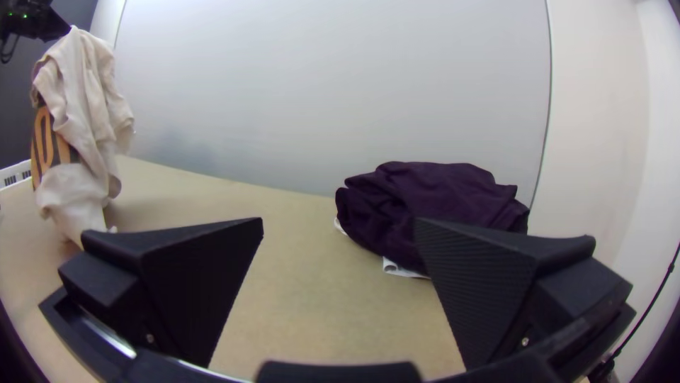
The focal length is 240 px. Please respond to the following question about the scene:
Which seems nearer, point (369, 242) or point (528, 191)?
point (369, 242)

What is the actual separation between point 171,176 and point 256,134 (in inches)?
11.27

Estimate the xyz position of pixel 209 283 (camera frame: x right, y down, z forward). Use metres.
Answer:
(-0.041, 0.037, 0.061)

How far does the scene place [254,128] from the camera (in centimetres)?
69.5

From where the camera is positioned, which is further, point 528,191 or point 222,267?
point 528,191

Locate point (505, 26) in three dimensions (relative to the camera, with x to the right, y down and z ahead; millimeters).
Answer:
(503, -415, 528)

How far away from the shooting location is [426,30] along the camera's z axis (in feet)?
1.879

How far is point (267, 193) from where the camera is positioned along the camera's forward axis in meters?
0.545

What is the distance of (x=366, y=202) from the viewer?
1.213ft

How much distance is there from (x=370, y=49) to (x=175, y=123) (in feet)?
2.343

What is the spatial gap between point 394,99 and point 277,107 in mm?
331

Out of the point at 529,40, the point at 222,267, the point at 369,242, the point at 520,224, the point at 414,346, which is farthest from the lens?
the point at 529,40

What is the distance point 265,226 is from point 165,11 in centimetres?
96.0

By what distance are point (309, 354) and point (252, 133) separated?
0.637 m

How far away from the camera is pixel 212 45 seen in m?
0.656

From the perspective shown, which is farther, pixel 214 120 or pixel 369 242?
pixel 214 120

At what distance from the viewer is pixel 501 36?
1.767ft

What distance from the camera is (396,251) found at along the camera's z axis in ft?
0.988

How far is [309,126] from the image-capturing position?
0.673 m

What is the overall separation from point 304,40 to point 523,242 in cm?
69.7

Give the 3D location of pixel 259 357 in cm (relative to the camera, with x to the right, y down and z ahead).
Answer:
(-7.2, 17.3, 15.5)

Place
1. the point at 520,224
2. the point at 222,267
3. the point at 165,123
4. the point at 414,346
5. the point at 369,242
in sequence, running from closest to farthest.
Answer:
1. the point at 222,267
2. the point at 414,346
3. the point at 520,224
4. the point at 369,242
5. the point at 165,123

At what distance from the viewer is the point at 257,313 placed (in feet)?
0.689
